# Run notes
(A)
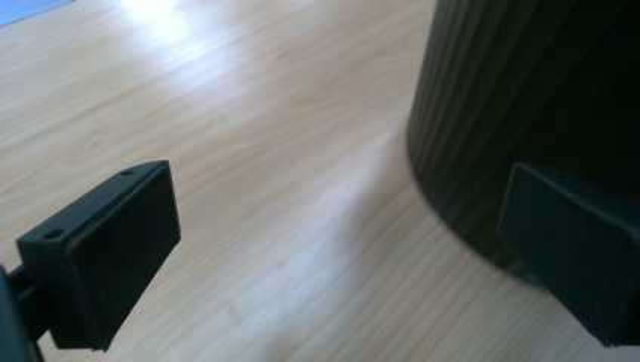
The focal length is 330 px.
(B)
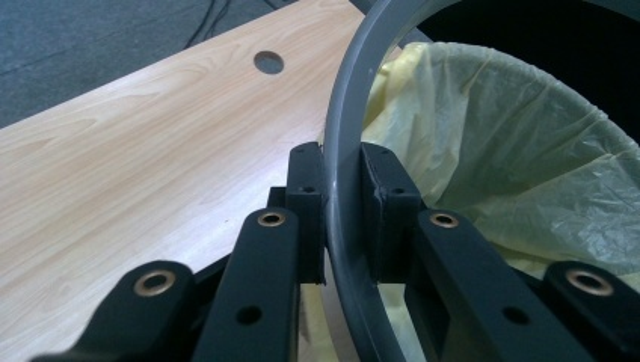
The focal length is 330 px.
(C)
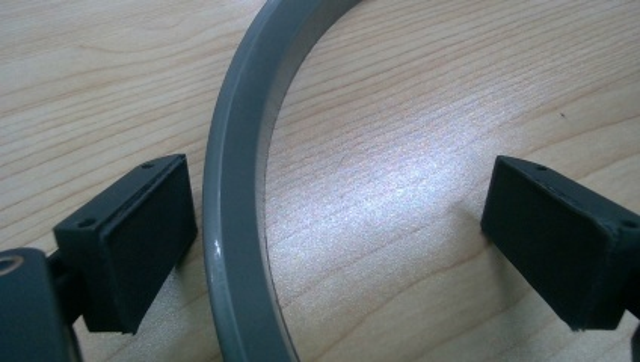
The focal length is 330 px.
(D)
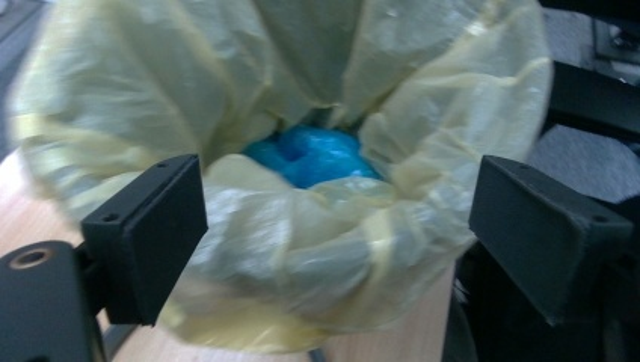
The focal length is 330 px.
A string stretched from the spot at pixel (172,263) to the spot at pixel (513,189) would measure 86 mm.
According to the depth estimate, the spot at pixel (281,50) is 278 mm from the camera.
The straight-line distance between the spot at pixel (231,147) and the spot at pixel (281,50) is 95 mm.
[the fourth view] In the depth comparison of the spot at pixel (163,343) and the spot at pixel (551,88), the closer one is the spot at pixel (163,343).
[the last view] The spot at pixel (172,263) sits 79 mm from the camera.
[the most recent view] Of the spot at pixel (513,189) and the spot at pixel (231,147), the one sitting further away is the spot at pixel (231,147).
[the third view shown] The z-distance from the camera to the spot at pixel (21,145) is 106 mm.
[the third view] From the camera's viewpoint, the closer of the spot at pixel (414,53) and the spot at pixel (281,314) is the spot at pixel (281,314).
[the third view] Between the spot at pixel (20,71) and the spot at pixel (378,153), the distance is 132 mm.
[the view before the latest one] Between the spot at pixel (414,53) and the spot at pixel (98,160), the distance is 118 mm.
